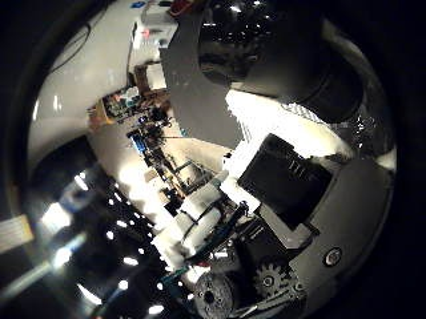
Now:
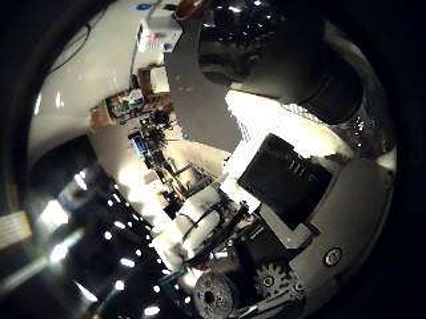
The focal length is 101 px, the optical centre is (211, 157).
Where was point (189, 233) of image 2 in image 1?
[190, 231]
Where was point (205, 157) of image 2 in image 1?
[205, 154]
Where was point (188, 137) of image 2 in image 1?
[187, 135]
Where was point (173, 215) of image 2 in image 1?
[174, 212]
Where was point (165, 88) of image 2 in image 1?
[162, 84]
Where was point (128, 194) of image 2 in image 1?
[129, 193]
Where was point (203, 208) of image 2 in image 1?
[203, 205]
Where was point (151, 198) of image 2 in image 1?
[151, 196]
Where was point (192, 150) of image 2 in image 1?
[192, 147]
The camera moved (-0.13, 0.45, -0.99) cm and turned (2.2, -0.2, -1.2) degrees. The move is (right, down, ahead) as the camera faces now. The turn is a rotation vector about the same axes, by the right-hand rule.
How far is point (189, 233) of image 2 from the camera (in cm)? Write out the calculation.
Same point in image 1: (190, 231)
Lens distortion: too large to triangulate
Depth ~ 31.8 cm
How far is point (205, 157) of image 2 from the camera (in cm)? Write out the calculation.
Same point in image 1: (205, 154)
Lens distortion: small
Without the rotation = (205, 154) rotated by (-2.2, 0.2, 1.2) degrees = (205, 158)
Parallax in y = 158 - 157 = 1 px, too small to triangulate
Depth ~ 220.9 cm
